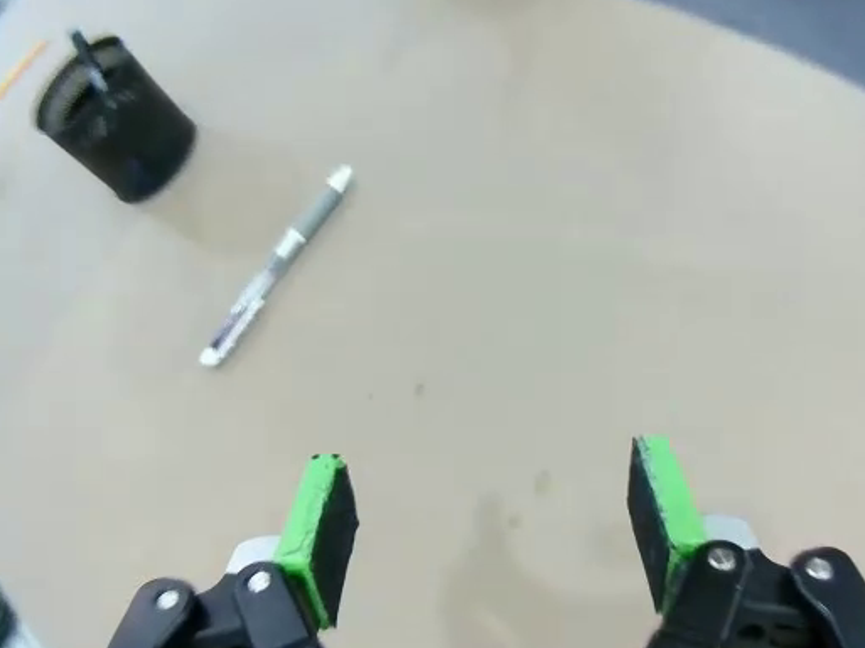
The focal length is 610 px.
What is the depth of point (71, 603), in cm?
30.0
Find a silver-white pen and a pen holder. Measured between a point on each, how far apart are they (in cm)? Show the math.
Silver-white pen: at (250, 302), depth ~ 33.7 cm
Pen holder: at (127, 134), depth ~ 33.6 cm
Difference in the image plane ~ 14.7 cm
Depth difference = 33.7 - 33.6 = 0.1 cm
Distance = sqrt(difference in the image plane**2 + depth difference**2) = sqrt(14.7**2 + 0.1**2) = 14.7 cm
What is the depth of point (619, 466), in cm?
27.7
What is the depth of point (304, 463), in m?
0.304
